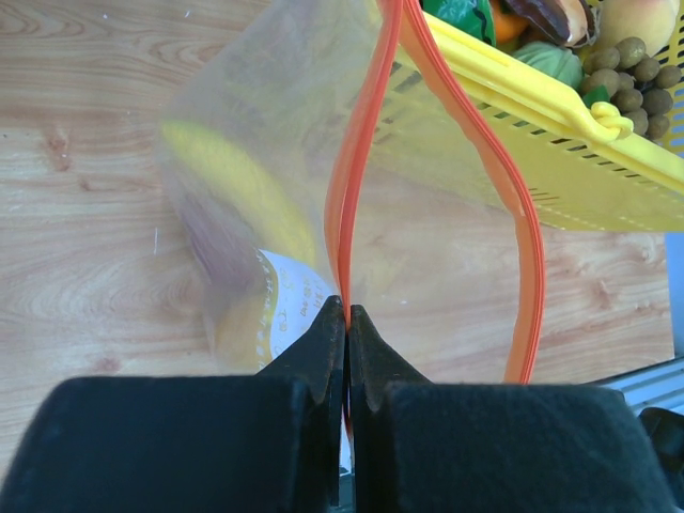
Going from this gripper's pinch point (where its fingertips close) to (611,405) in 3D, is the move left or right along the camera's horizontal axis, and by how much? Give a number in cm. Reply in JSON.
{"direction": "right", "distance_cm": 2.2}

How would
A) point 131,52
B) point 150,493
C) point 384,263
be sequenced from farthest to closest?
point 384,263 > point 131,52 > point 150,493

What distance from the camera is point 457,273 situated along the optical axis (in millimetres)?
472

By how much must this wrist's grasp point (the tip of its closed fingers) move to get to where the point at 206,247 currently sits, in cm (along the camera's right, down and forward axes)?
(-12.0, -2.9, 20.5)

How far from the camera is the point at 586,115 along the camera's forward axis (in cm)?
20.6

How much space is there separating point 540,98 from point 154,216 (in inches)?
11.62

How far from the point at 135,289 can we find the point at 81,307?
4.0 cm

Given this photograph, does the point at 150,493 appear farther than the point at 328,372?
No

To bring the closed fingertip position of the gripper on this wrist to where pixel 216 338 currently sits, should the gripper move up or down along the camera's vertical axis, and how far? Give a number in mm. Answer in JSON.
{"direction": "down", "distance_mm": 48}

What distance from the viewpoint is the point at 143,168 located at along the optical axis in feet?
1.12

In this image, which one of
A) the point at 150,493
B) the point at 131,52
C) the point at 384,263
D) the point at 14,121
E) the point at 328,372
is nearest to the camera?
the point at 150,493

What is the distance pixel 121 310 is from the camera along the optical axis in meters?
0.33

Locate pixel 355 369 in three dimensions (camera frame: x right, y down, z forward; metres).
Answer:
(0.001, 0.023, 0.088)

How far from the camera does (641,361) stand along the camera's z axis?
610 millimetres

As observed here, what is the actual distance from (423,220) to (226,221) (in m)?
0.21

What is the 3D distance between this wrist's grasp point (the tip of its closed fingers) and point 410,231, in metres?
0.31

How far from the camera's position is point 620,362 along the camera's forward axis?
1.932 ft

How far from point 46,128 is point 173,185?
9.8 cm

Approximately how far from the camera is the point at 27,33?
313 millimetres

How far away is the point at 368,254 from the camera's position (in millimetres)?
426

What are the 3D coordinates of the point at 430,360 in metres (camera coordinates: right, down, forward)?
(0.088, 0.109, 0.452)

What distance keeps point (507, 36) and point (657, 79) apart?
0.15 m

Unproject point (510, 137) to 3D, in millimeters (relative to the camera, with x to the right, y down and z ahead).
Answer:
(100, -76, 257)

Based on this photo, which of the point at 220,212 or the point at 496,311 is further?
the point at 496,311

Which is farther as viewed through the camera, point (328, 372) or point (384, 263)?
point (384, 263)

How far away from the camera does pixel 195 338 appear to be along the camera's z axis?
0.35 metres

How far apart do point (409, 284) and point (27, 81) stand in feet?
1.22
